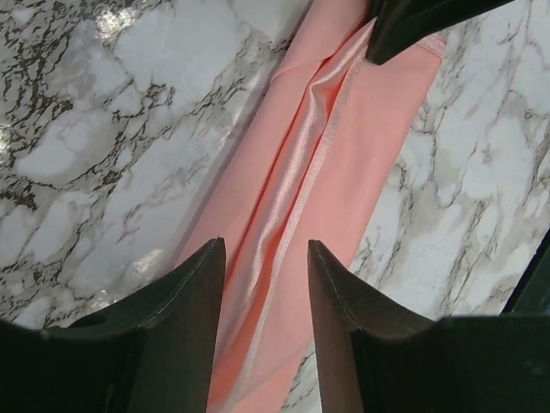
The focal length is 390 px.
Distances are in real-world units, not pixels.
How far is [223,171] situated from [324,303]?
0.11 meters

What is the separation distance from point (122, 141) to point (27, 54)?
4.5cm

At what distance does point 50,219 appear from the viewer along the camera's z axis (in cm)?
15.8

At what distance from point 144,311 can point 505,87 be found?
317 mm

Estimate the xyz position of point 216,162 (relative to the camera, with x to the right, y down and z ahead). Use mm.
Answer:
(-29, -21, 188)

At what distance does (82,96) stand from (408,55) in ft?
0.56

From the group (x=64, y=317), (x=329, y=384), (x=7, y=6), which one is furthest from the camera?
(x=64, y=317)

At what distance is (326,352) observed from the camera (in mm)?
88

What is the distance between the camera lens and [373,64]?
0.680 feet

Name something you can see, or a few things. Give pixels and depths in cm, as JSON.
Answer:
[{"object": "napkin", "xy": [347, 147], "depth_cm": 20.6}]

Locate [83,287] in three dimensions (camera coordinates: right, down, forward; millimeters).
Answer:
(-84, 36, 170)

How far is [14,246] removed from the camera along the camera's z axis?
0.15 metres

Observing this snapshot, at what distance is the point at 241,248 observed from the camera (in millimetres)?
189

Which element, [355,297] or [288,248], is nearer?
[355,297]

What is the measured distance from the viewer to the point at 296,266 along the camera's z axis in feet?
0.65

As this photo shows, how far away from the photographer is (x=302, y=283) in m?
0.20

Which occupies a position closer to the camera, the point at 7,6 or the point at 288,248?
the point at 7,6

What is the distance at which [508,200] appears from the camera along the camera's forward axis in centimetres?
32.6
